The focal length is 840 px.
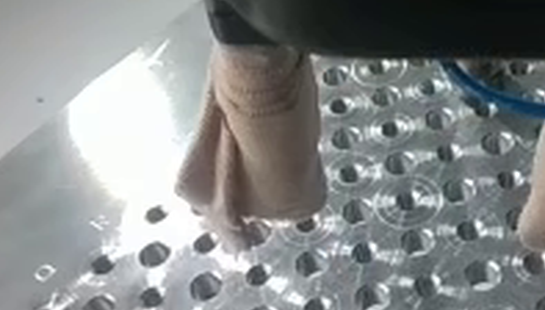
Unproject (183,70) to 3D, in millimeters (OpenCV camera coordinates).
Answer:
(-29, -28, 287)

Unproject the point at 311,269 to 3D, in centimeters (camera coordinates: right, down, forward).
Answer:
(1.0, 3.0, 22.1)

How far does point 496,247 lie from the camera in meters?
0.211

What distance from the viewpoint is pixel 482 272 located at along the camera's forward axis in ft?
0.680

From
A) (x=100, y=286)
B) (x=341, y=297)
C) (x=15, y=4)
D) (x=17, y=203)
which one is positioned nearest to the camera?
(x=341, y=297)

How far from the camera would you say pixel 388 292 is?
0.210m

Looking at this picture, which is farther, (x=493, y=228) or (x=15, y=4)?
(x=15, y=4)

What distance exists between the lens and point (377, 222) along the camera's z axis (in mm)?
225

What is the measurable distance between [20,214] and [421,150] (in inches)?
4.68

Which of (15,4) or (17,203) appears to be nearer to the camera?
(17,203)

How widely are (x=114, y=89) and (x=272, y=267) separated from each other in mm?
97

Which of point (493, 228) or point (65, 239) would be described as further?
point (65, 239)

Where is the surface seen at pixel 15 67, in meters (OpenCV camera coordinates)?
(-0.426, -0.147, 1.480)

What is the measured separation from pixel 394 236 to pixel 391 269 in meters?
0.011

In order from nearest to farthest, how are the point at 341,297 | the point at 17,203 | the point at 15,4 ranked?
the point at 341,297 < the point at 17,203 < the point at 15,4

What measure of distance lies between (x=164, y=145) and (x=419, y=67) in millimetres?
82

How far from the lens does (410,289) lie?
209 mm

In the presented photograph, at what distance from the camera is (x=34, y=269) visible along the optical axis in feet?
0.800

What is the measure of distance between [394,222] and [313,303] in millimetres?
31

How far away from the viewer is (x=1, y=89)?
4.755 feet

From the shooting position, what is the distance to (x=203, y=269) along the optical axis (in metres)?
0.230

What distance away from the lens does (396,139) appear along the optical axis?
243mm
